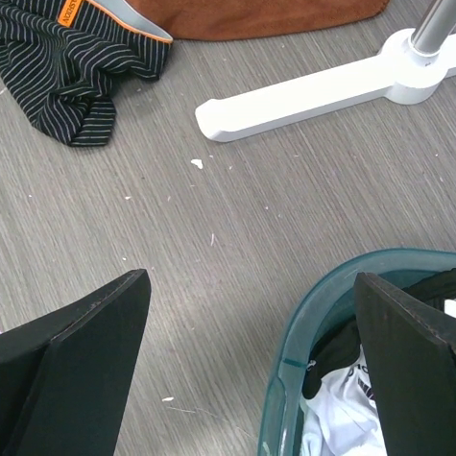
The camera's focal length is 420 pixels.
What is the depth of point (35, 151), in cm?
33.9
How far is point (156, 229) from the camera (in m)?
0.33
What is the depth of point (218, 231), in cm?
33.3
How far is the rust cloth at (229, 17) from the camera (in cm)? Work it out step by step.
Real span ≈ 19.3 cm
Edges: (146, 17), (369, 17)
Span in the image = 369 - 146 = 223 px
Distance = focal length × real span / span in the image = 420 × 19.3 / 223 = 36.3 cm
